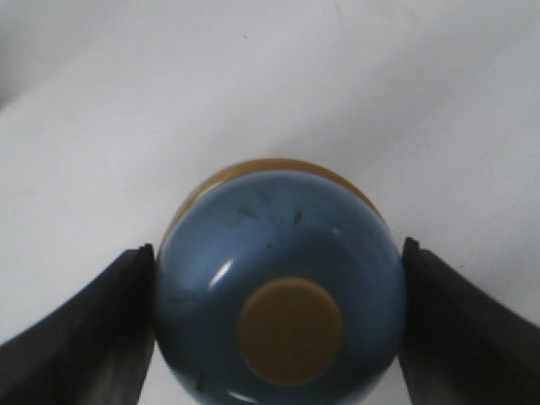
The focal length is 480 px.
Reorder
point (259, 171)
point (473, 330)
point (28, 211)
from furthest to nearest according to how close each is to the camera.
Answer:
1. point (28, 211)
2. point (259, 171)
3. point (473, 330)

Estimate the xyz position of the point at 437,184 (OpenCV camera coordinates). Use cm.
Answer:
(7.4, -0.8, 21.0)

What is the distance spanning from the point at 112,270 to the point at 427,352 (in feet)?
0.222

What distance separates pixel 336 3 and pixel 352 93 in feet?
0.141

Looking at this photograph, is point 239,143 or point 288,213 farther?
point 239,143

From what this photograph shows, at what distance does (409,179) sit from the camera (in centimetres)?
21.0

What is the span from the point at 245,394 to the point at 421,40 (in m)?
0.180

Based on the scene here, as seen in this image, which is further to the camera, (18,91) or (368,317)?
(18,91)

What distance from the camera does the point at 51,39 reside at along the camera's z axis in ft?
0.685

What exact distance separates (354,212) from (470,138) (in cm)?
13.8

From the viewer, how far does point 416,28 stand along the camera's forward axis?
0.215 metres

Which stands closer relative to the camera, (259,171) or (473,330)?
(473,330)

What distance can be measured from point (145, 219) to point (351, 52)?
11.7 centimetres

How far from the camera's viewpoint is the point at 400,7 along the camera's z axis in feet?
0.705

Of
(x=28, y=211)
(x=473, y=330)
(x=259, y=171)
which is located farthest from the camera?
(x=28, y=211)

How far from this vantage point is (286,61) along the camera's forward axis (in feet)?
0.693

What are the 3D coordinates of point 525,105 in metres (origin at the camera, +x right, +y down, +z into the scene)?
(0.116, -0.044, 0.214)

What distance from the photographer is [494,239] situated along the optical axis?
0.687 ft

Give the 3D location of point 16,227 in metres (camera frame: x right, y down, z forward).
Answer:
(-0.107, 0.010, 0.204)

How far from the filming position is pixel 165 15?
211mm

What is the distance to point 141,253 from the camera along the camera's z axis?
114 mm

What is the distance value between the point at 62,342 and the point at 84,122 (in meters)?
0.151

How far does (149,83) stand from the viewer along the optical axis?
0.209 metres
